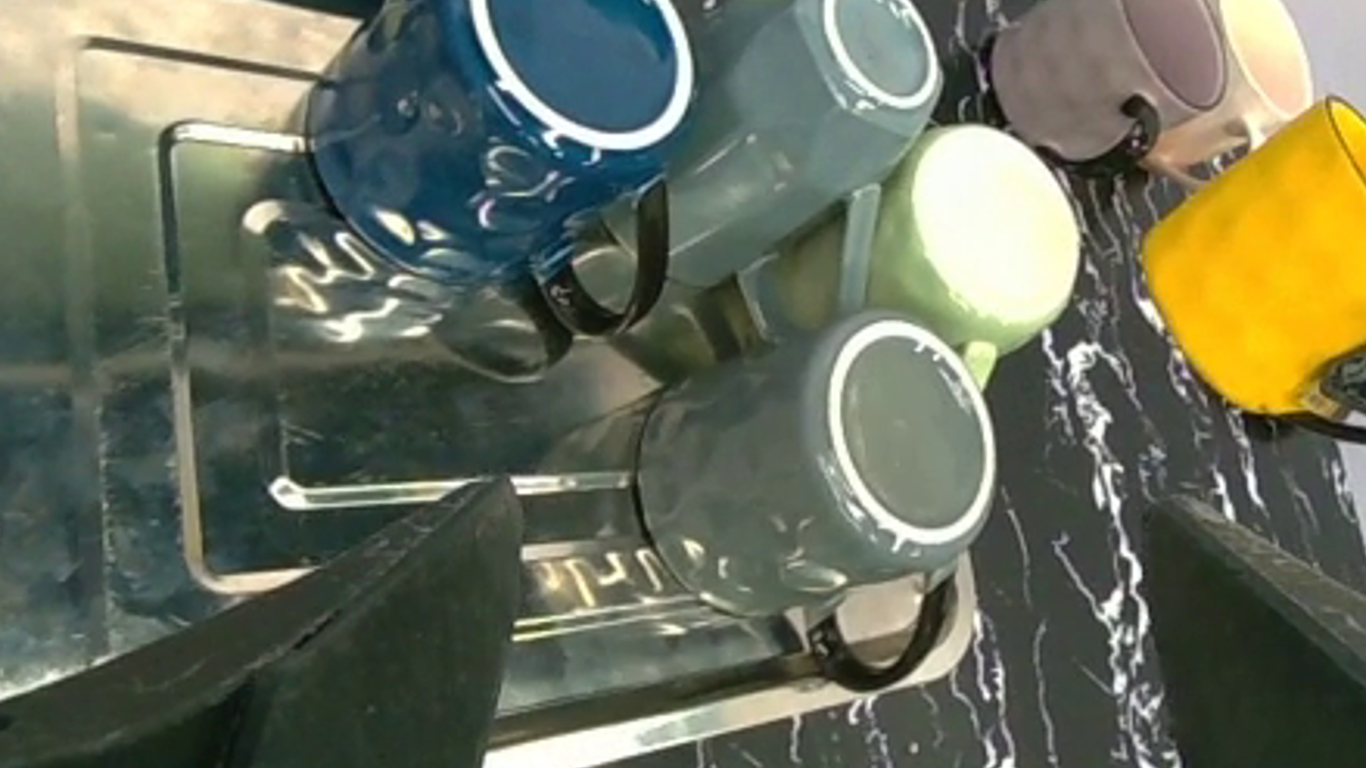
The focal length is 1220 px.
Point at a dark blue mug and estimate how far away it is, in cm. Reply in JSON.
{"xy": [508, 101], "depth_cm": 30.9}
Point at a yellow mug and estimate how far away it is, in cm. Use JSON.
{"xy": [1308, 256], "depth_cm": 39.2}
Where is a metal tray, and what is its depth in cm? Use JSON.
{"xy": [154, 390], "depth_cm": 31.3}
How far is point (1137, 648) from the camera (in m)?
0.569
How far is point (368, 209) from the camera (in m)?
0.346
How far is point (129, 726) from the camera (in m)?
0.075
